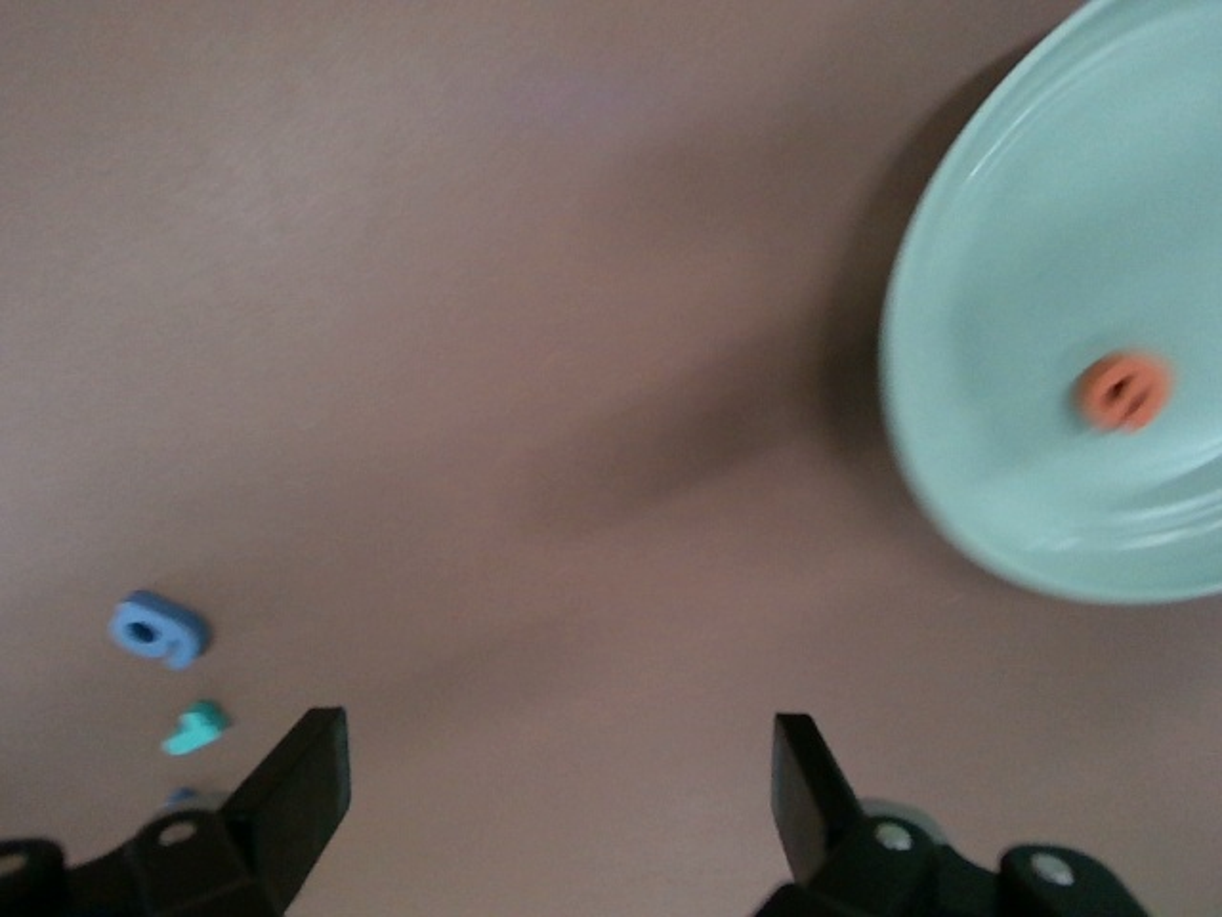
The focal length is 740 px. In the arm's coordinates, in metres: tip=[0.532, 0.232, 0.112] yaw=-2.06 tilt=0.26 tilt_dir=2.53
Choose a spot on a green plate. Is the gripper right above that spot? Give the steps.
Green plate: pixel (993, 461)
Where the gripper would land: (593, 505)
Offset right in the picture ~ 0.140 m
Offset up in the picture ~ 0.020 m
Picture right, in the arm's axes = (cos(yaw), sin(yaw)) = (cos(-2.06), sin(-2.06)) = (-0.470, -0.883)
Picture up, in the arm's axes = (-sin(yaw), cos(yaw)) = (0.883, -0.470)
Move = offset right * picture right + offset up * picture up = 0.140 * (-0.470, -0.883) + 0.020 * (0.883, -0.470) = (-0.048, -0.133) m
Target = tip + move = (0.532, 0.232) + (-0.048, -0.133) = (0.484, 0.099) m
Distance to move = sqrt((-0.048)**2 + (-0.133)**2) = 0.141 m
Lined up (within 0.02 m)? 0.141 >= 0.02, so no
